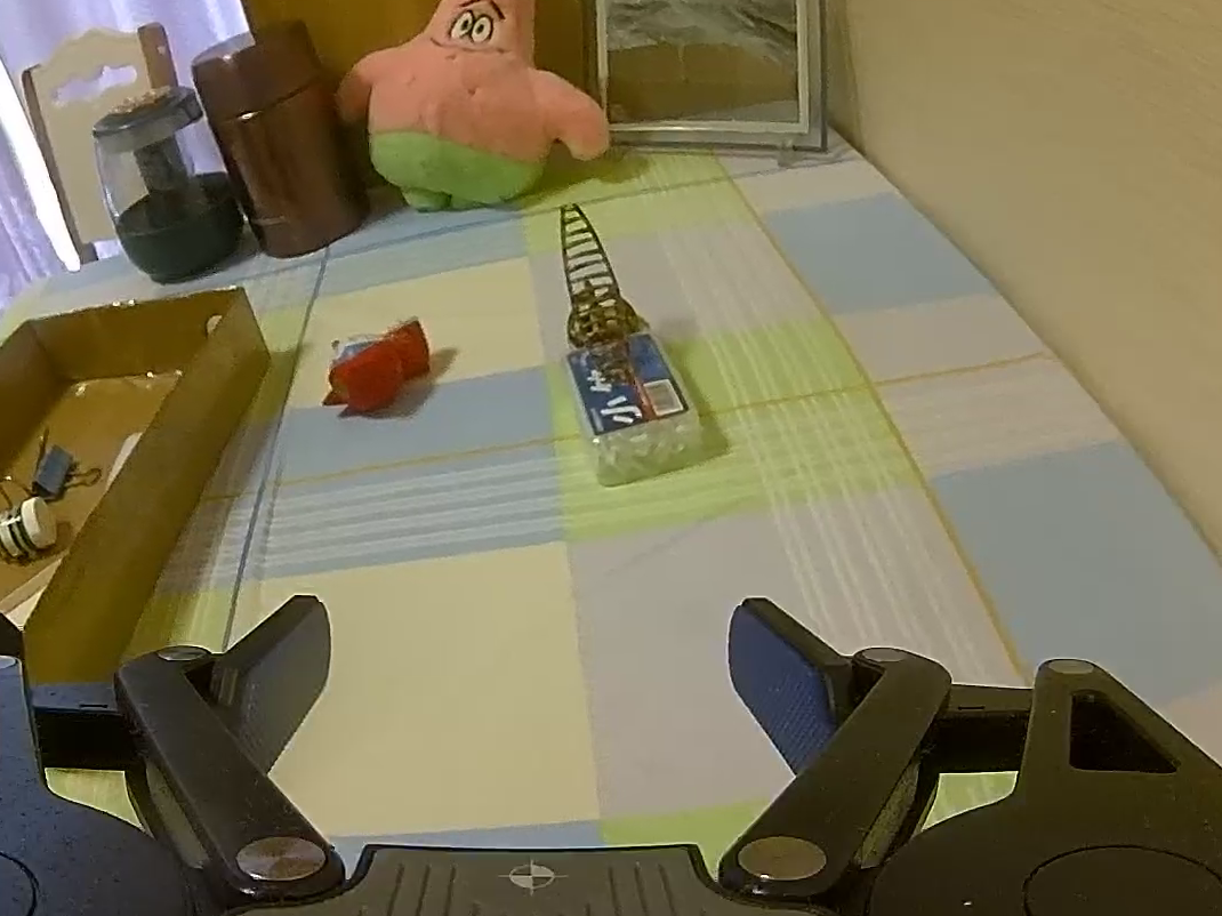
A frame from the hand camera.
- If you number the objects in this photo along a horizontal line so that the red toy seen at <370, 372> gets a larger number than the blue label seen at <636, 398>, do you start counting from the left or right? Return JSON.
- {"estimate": "right"}
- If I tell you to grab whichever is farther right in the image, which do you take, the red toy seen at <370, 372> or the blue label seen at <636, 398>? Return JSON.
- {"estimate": "the blue label"}
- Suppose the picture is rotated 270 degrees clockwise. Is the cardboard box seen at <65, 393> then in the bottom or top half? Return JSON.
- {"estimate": "bottom"}
